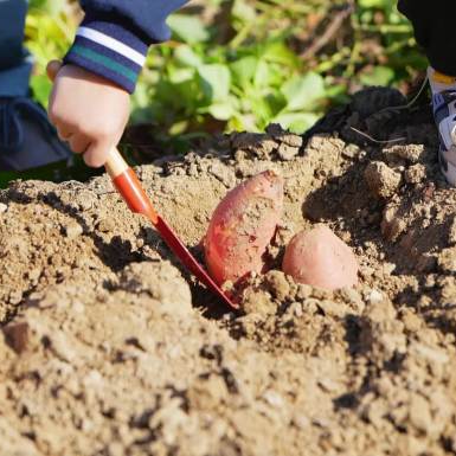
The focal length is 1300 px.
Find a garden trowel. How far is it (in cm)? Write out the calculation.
Position in the image: (164, 229)
Endpoints: (108, 155), (233, 308)
Apparent size = √((233 - 108)² + (308 - 155)²) = 198 px
Actual size ≈ 15.6 cm
Depth = focal length · actual size / apparent size = 1300 · 15.6 / 198 = 102.4 cm
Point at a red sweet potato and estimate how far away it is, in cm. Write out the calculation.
Position in the image: (244, 228)
Endpoints: (216, 281), (273, 172)
Apparent size = √((273 - 216)² + (281 - 172)²) = 123 px
Actual size ≈ 9.8 cm
Depth = focal length · actual size / apparent size = 1300 · 9.8 / 123 = 103.6 cm
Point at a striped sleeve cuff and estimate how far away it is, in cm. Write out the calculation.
Position in the image: (108, 52)
Endpoints: (75, 37), (141, 68)
Apparent size = √((141 - 75)² + (68 - 37)²) = 73 px
Actual size ≈ 5.5 cm
Depth = focal length · actual size / apparent size = 1300 · 5.5 / 73 = 97.9 cm
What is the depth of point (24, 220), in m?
1.08
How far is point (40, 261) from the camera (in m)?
1.05
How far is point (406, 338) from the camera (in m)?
0.93
